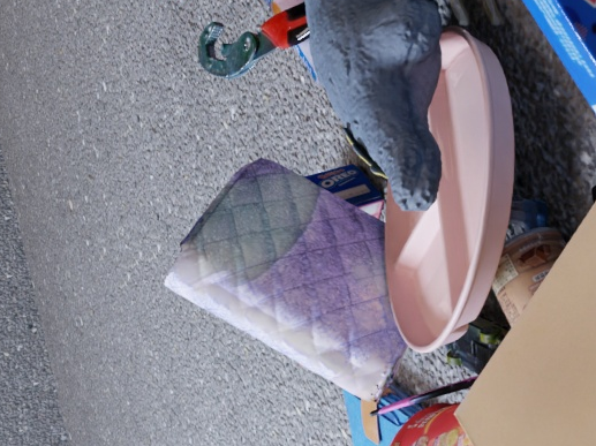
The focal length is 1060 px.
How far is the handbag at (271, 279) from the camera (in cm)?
84.9
